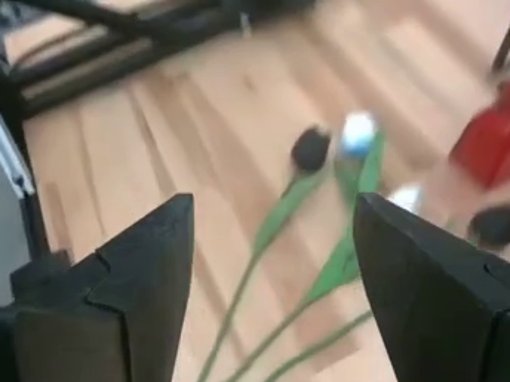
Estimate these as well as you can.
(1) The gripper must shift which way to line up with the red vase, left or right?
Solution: right
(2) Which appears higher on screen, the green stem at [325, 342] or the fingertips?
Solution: the fingertips
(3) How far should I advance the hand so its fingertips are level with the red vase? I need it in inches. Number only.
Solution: 11.6
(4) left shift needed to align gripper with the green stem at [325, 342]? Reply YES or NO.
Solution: NO
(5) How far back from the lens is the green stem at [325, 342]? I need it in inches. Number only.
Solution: 15.8
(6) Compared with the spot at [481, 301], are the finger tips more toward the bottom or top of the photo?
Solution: top
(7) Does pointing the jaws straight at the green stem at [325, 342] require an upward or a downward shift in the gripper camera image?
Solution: down
